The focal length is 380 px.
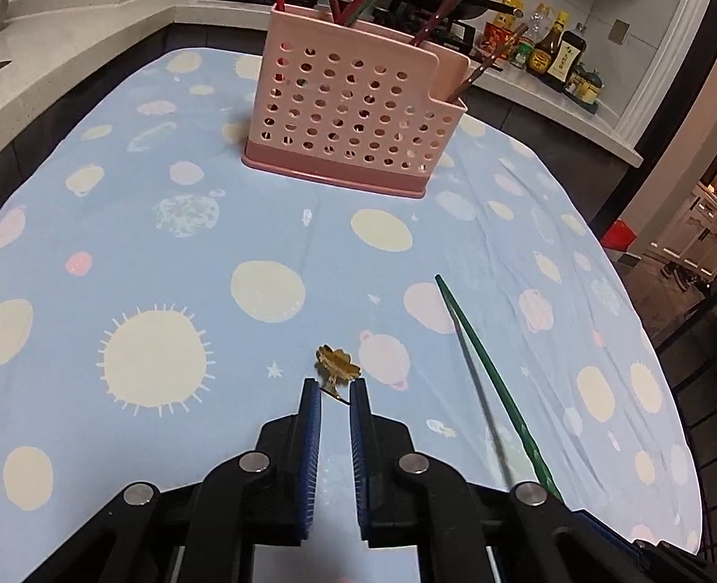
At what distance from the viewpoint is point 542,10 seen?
96.9 centimetres

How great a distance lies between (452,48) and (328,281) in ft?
2.96

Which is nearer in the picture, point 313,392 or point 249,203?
point 313,392

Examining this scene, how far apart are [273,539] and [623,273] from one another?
107.99 inches

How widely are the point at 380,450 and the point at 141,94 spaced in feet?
1.56

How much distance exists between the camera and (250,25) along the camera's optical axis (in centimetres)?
60.1

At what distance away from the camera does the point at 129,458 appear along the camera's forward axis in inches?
5.92

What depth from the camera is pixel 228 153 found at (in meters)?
0.33

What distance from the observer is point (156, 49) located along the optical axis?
549 millimetres

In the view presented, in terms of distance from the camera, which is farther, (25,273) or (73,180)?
(73,180)

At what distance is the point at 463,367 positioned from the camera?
0.25 metres

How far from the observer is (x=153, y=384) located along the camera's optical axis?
17.9 cm

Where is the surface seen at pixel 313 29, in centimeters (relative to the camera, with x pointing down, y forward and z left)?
(-19.5, 23.4, 3.0)

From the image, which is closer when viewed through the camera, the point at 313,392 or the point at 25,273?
the point at 313,392

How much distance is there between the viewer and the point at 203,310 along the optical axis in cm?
21.8

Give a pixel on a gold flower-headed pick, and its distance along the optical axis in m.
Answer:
[336,367], 0.217 m

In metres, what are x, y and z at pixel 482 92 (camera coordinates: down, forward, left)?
(-0.463, 0.773, -0.296)

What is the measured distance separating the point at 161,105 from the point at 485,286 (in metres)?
0.39
